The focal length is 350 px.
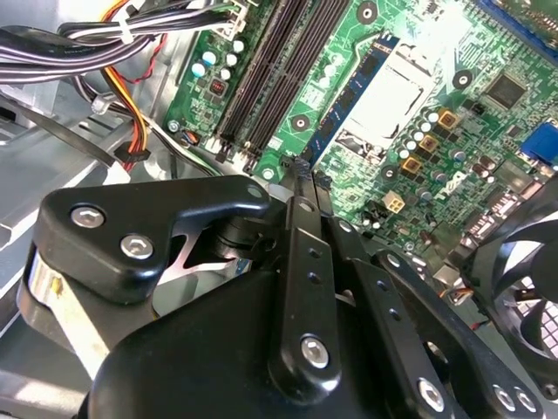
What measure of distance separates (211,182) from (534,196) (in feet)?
0.635

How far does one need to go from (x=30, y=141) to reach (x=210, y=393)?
0.156 m

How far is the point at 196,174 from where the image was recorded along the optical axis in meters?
0.258

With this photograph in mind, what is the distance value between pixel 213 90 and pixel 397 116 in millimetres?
118

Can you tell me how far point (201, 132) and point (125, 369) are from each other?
0.199m

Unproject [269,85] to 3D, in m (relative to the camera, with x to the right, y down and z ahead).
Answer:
(-0.005, -0.075, 0.214)

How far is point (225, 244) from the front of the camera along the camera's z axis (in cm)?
10.9

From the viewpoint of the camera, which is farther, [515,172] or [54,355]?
[515,172]

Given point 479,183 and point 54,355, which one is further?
point 479,183

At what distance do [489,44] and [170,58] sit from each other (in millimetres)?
196

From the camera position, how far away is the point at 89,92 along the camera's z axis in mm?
190

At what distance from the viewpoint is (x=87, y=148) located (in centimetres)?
16.2

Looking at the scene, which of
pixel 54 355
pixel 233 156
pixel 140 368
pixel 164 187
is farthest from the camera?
pixel 233 156

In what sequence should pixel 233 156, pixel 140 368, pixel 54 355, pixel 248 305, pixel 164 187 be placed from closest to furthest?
pixel 140 368
pixel 248 305
pixel 164 187
pixel 54 355
pixel 233 156

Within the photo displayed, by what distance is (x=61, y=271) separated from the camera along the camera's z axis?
0.071 meters

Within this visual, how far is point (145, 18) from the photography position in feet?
0.470

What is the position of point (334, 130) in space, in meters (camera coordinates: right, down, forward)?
(0.029, -0.040, 0.178)

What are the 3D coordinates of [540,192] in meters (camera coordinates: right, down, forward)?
(0.151, -0.009, 0.197)

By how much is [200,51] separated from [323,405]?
200 millimetres

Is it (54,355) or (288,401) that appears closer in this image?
(288,401)

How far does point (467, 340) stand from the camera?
93mm

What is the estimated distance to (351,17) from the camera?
0.198 metres

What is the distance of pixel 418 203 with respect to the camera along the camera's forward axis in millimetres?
263
